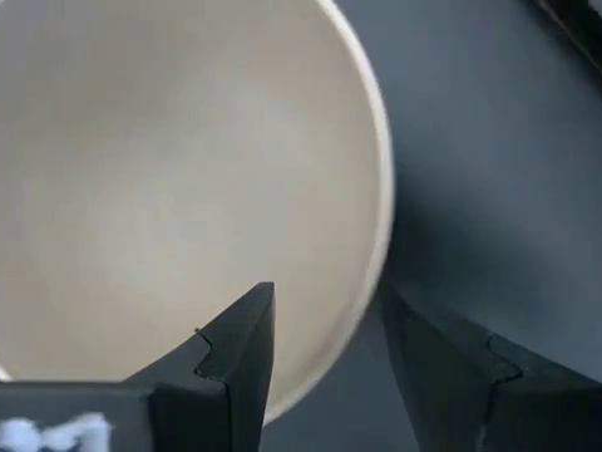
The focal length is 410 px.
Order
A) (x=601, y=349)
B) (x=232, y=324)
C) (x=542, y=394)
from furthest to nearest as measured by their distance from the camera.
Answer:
(x=601, y=349), (x=232, y=324), (x=542, y=394)

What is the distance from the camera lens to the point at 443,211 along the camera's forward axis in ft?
0.54

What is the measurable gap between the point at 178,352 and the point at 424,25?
15.6 cm

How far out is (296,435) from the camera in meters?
0.19

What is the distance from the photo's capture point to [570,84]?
15.1 cm

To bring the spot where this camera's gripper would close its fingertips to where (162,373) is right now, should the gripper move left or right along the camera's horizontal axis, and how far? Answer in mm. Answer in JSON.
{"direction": "left", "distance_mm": 27}

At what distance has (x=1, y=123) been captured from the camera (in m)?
0.13

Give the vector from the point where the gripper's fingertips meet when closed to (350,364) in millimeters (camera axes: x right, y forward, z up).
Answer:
(15, 68, -42)

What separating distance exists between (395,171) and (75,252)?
0.437ft

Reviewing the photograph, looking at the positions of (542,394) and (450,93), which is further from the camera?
(450,93)

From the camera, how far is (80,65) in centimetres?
13.5

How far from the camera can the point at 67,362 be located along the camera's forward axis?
0.451ft

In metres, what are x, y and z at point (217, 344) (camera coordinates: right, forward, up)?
(-0.014, 0.067, -0.020)

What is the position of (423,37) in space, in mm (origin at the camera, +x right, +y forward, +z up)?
(49, 162, 76)

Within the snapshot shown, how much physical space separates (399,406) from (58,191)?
16.5 centimetres

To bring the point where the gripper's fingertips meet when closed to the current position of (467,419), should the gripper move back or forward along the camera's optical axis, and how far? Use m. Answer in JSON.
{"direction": "back", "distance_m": 0.044}

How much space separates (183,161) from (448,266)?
11.9 cm

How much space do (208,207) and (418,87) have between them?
101mm

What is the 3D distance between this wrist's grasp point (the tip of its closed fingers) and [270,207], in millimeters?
69

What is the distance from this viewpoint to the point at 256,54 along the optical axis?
13.9 centimetres

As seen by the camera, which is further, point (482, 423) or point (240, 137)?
point (240, 137)

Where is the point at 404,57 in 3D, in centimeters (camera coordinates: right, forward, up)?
(4.2, 16.4, 6.8)

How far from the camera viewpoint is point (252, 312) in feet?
0.27

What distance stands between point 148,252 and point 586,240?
6.86 inches

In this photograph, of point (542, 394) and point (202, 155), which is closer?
point (542, 394)

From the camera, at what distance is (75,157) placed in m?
0.15

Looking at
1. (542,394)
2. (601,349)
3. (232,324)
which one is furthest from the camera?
(601,349)
